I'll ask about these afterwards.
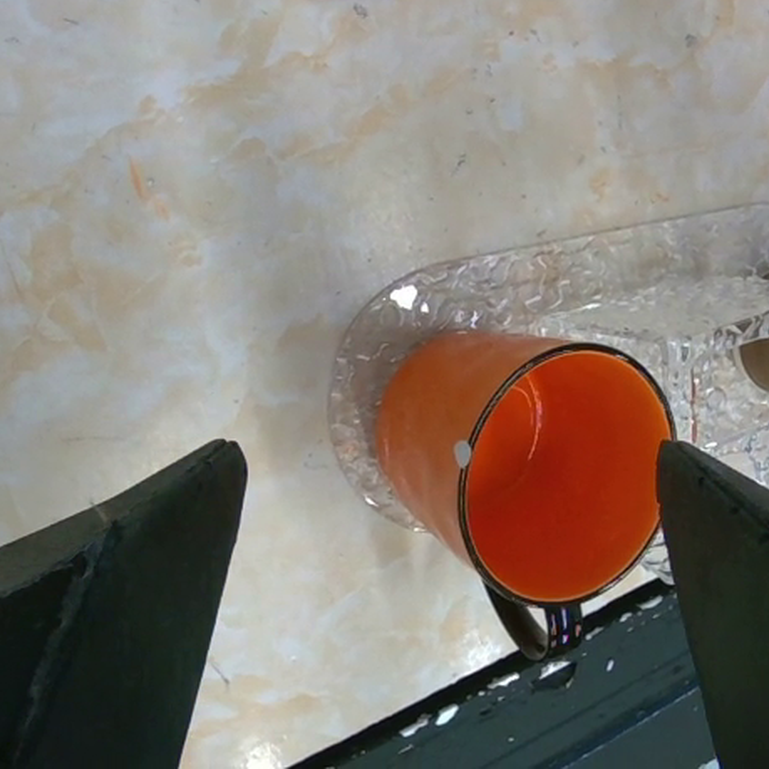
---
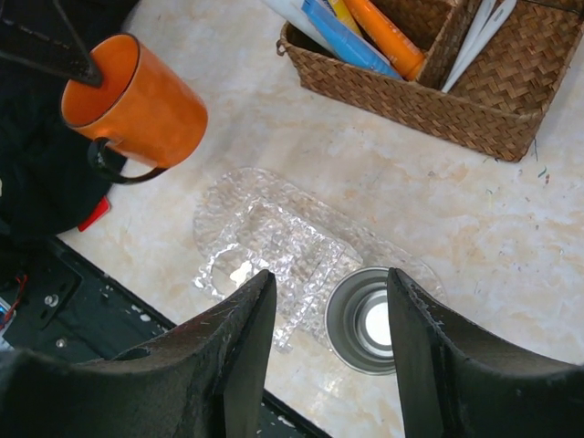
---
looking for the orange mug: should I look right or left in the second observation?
left

